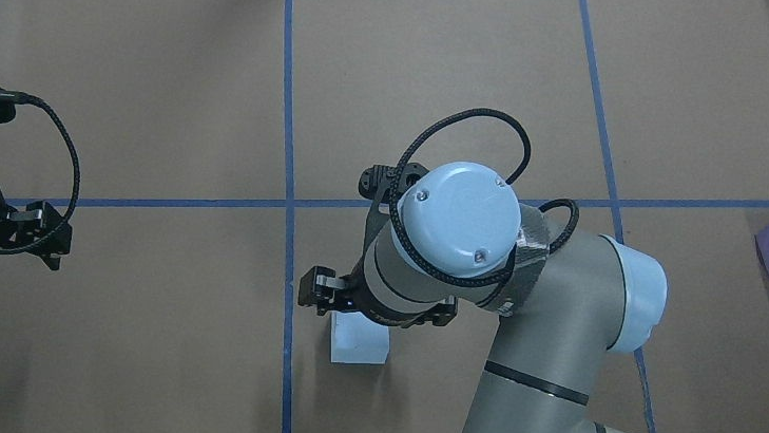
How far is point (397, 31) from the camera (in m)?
0.991
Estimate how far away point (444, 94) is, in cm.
95.7
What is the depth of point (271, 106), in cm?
94.8
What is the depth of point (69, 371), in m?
0.823
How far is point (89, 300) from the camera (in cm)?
85.3
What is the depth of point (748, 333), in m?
0.848
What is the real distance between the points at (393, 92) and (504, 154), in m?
0.164
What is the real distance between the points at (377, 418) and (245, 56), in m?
0.505
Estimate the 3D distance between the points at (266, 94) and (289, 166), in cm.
10.8
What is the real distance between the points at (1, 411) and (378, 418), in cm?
41.1
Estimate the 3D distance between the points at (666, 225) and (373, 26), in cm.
45.2
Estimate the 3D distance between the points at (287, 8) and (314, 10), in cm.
3.7
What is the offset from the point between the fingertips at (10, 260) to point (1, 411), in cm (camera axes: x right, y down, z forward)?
-3.4, 16.2, 6.1
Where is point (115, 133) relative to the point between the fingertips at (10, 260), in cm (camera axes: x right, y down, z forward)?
5.7, -16.8, 19.0
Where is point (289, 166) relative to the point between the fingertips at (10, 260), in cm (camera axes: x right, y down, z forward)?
27.7, -12.4, 17.5
